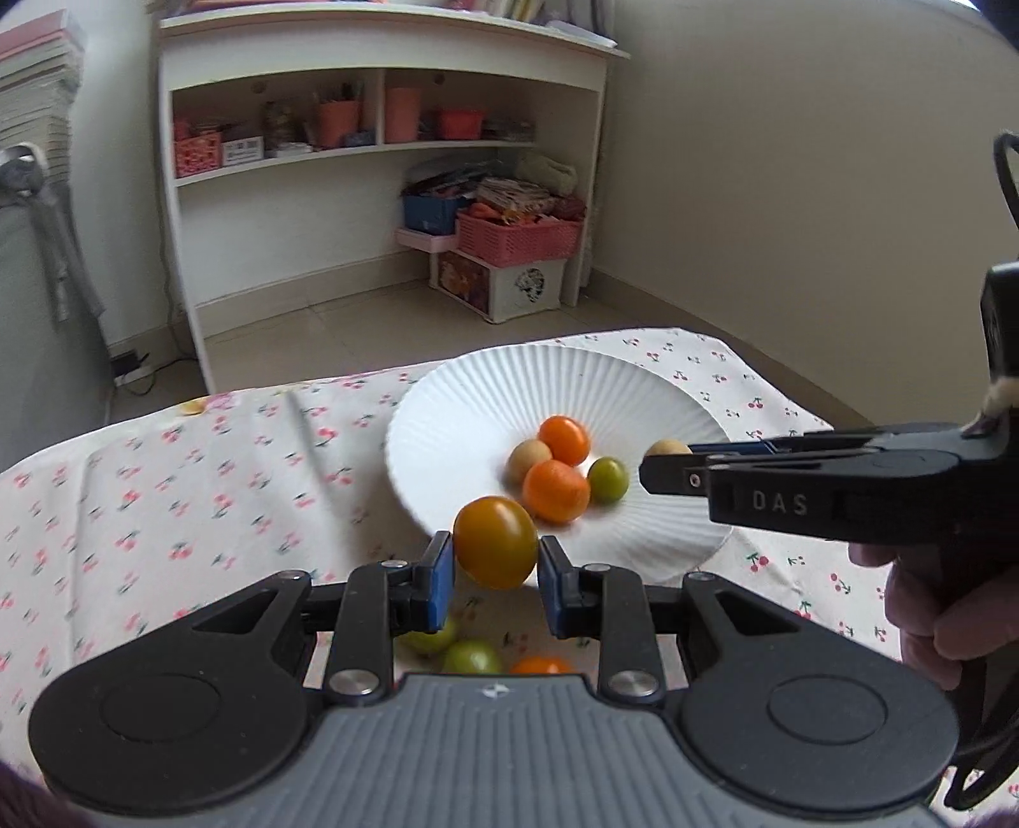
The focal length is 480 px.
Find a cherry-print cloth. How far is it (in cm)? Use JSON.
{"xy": [132, 524], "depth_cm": 23.4}
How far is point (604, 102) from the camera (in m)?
1.012
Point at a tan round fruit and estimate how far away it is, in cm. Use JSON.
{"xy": [532, 452], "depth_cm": 27.9}
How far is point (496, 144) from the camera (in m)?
1.082
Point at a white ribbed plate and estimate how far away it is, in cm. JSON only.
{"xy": [454, 429], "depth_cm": 29.6}
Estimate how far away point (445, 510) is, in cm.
23.5
